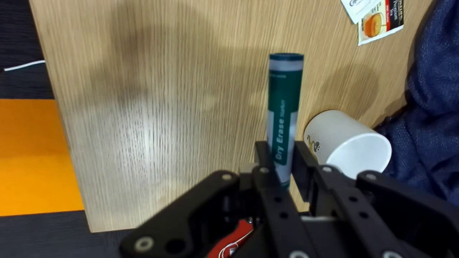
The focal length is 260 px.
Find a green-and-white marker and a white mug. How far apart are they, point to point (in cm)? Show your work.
Green-and-white marker: pixel (285, 62), depth ≈ 13.2 cm
White mug: pixel (346, 145), depth ≈ 32.7 cm
Gap in the image plane ≈ 12.8 cm
Depth gap = 32.7 - 13.2 = 19.5 cm
Straight-line distance = sqrt(gap in the image plane^2 + depth gap^2) = sqrt(12.8^2 + 19.5^2) = 23.3 cm
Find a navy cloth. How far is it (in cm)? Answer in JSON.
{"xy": [421, 133], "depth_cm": 37.6}
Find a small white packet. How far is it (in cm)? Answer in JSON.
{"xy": [381, 22], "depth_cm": 33.5}
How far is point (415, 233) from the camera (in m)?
0.10
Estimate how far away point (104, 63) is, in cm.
29.9
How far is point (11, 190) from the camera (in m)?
1.18
